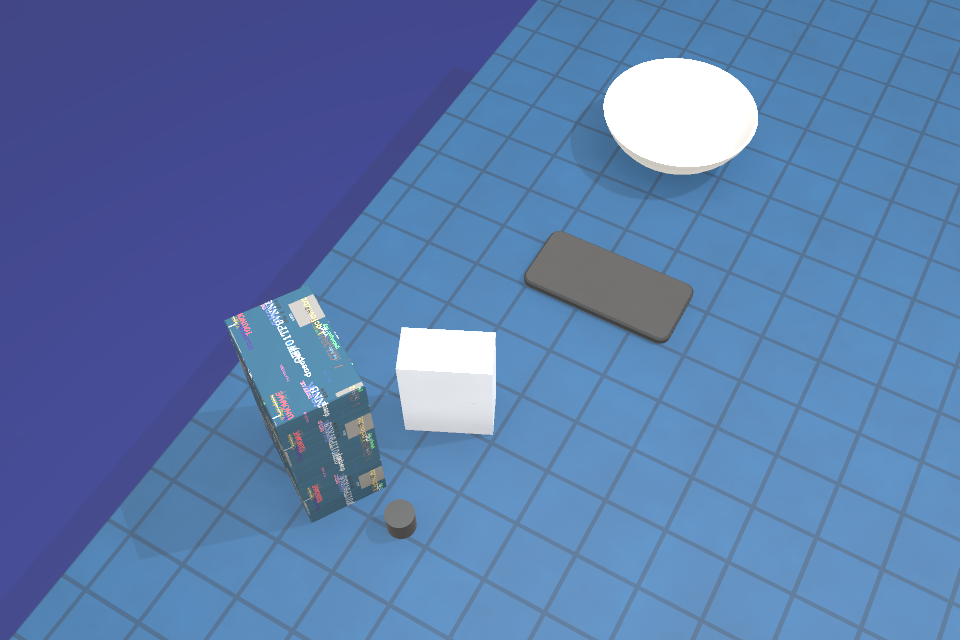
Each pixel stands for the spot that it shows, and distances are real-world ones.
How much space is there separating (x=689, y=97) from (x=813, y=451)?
395mm

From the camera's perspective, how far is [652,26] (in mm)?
1115

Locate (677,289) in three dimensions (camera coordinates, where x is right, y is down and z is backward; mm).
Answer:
(175, -27, -904)

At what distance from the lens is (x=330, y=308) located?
2.979 ft

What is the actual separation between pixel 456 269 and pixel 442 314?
51 millimetres

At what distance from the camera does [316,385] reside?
68.0 cm

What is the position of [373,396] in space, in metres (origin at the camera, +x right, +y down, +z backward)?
(-0.089, 0.064, -0.856)

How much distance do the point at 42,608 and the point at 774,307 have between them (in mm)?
644

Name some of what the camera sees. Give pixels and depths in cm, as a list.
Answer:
- box [309, 401]: 67.3 cm

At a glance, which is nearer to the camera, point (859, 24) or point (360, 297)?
point (360, 297)

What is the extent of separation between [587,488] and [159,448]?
3.023 ft

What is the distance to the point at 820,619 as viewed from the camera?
744mm

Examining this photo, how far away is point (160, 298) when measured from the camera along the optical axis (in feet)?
5.537

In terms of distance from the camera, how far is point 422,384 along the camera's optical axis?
77.4 centimetres

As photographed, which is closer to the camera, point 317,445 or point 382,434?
point 317,445

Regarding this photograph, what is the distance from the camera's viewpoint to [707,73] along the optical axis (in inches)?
40.01

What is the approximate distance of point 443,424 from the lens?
824mm

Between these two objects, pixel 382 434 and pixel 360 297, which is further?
pixel 360 297
